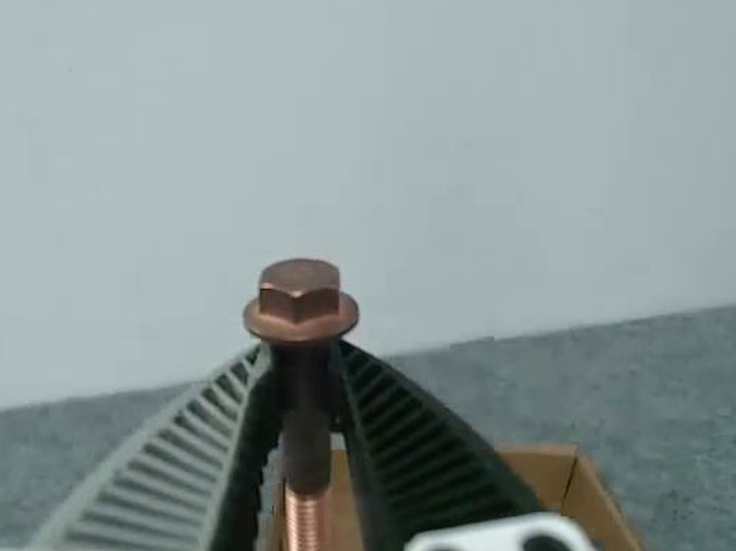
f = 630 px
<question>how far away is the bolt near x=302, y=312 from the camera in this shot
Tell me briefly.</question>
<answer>The depth is 109 millimeters.</answer>
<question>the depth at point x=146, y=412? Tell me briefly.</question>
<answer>Somewhere near 413 millimeters.</answer>
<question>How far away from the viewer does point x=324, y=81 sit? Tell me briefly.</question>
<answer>Its depth is about 409 millimeters.</answer>
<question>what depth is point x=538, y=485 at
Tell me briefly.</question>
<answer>The camera is 327 millimeters from point x=538, y=485.</answer>
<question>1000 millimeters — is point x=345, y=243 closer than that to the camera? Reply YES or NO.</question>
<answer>YES</answer>
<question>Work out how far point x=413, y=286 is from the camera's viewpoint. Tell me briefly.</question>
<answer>495 millimeters.</answer>
